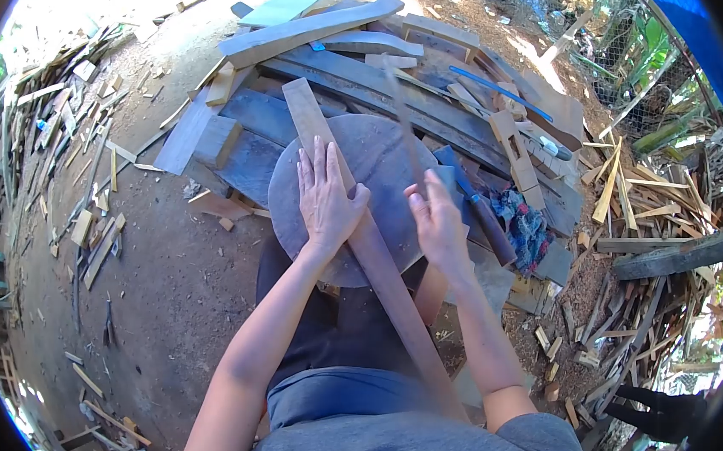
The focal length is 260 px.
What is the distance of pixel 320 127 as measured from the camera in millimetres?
410

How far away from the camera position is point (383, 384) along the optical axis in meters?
0.325

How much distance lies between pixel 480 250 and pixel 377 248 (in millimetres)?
209

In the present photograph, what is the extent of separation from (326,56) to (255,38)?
17.7 centimetres

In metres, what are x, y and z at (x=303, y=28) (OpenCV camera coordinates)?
(-0.140, -0.475, 0.488)

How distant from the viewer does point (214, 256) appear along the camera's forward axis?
1.061 metres

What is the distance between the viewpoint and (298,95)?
1.384 feet

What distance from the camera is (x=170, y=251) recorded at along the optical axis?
1047 millimetres

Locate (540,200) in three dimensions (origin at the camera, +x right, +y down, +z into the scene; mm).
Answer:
(374, -48, 451)

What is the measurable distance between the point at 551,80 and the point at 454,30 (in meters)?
1.664

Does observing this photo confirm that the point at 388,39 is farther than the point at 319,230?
Yes

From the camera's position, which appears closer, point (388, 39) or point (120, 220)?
point (388, 39)

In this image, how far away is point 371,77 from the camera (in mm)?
504

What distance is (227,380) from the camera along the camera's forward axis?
8.53 inches

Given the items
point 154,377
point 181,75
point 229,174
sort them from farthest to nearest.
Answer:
point 181,75 > point 154,377 > point 229,174

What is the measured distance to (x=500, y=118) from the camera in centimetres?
43.7

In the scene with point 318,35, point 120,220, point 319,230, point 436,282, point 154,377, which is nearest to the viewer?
point 319,230

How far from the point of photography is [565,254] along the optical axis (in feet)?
1.516

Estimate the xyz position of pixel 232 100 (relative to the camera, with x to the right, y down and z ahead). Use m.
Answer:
(-0.279, -0.269, 0.469)

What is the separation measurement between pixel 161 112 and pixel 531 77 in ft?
6.387

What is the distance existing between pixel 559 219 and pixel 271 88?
0.720 m

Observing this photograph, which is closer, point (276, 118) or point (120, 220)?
point (276, 118)

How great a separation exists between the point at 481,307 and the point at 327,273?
0.749 feet
